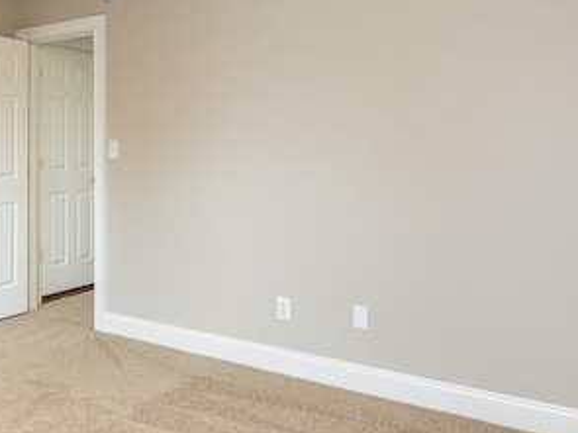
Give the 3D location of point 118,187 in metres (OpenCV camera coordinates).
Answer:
(-1.14, -0.19, 3.79)

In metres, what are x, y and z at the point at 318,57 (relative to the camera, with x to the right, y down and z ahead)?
(0.14, -0.85, 3.17)

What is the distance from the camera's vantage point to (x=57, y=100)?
460 centimetres

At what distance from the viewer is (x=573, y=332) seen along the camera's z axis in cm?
285

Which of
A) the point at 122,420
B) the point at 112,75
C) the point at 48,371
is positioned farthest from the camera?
the point at 112,75

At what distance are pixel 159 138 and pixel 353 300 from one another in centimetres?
150

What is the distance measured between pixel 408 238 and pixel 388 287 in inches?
10.5

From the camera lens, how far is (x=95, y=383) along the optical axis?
10.0 feet

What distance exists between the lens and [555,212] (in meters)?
2.82

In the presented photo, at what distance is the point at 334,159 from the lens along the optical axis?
10.4 feet

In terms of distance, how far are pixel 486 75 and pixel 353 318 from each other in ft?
4.39

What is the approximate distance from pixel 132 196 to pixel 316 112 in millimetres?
1357

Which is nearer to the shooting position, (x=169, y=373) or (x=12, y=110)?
(x=169, y=373)

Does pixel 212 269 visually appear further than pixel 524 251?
Yes

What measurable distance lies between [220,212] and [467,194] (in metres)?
1.33

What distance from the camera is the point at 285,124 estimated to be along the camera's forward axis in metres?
3.28

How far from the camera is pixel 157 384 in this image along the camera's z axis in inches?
122

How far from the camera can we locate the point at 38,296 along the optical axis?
4.36m

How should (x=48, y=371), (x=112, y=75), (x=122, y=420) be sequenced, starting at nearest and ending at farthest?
(x=122, y=420) → (x=48, y=371) → (x=112, y=75)

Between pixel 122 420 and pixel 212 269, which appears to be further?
pixel 212 269

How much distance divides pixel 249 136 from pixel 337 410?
1.47m

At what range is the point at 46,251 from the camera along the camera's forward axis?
4.63 metres

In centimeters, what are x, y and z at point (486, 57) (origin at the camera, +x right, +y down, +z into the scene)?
(86, -73, 284)
